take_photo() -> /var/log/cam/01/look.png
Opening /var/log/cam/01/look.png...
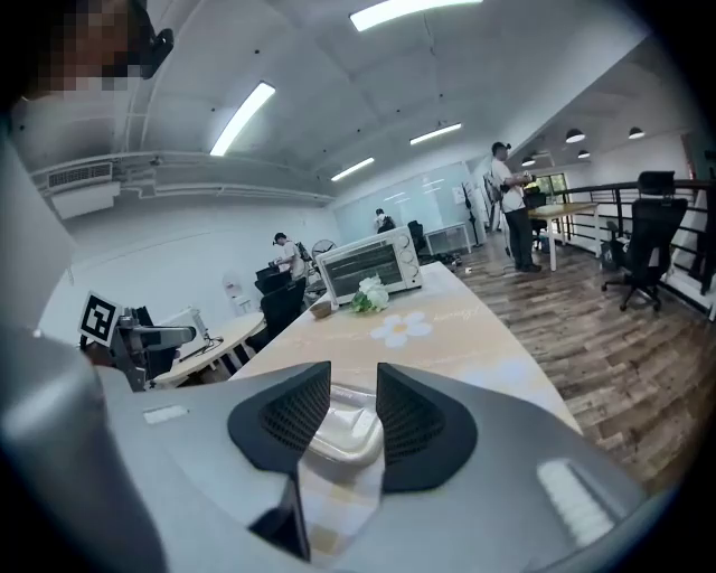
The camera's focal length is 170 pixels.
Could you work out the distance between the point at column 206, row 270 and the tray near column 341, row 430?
11.0 feet

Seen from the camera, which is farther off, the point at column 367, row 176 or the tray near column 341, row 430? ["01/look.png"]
the point at column 367, row 176

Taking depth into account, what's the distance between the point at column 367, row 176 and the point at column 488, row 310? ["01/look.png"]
17.6 feet

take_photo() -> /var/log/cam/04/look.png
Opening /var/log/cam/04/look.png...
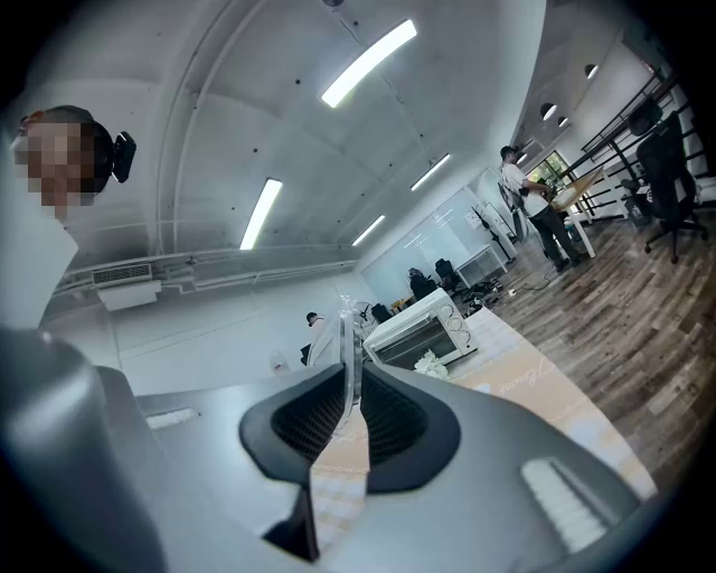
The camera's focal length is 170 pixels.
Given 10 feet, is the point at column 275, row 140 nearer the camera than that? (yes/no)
yes

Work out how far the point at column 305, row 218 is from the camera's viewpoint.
12.7 feet

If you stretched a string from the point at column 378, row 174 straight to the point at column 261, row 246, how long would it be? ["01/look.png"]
12.6 feet

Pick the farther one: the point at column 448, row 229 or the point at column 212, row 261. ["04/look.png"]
the point at column 448, row 229

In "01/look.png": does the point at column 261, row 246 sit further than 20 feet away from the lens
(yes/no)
no

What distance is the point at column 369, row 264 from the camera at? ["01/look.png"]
2.3 feet

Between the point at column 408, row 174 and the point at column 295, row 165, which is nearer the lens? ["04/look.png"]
the point at column 295, row 165

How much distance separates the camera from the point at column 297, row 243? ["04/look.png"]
15.0 feet

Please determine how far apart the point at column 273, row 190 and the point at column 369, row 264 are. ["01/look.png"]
12.0 feet

